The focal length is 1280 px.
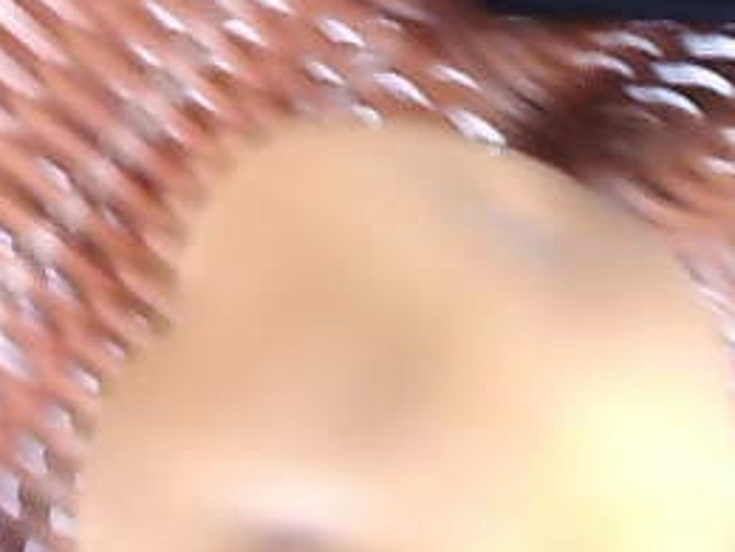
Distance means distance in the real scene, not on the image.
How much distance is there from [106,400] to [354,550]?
31 mm

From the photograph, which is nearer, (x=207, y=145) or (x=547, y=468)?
(x=547, y=468)

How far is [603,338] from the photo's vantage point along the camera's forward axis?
104mm

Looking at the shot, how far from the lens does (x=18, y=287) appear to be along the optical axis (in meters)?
0.149

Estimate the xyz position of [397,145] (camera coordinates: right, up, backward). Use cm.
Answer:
(0.3, 1.2, -11.4)

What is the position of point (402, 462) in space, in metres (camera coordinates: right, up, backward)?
(0.003, -0.014, -0.098)

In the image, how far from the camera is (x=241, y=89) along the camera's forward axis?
0.500 ft

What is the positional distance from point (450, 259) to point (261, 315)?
0.053ft

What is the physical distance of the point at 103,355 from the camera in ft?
0.490

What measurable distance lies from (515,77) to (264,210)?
0.052 metres

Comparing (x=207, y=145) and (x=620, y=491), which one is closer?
(x=620, y=491)

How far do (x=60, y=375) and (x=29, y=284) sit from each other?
0.44 inches

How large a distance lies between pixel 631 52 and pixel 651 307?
0.171ft

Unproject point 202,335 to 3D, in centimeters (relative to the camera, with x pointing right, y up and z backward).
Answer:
(-1.4, -0.5, -10.8)

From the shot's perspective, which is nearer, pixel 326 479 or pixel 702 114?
pixel 326 479

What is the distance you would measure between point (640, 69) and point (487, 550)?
7.4 cm

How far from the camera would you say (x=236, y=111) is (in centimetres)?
15.2

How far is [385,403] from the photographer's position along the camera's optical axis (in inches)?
3.91

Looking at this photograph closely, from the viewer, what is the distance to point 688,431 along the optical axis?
10.3cm

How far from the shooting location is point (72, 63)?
0.149m

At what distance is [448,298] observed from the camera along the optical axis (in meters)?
0.103
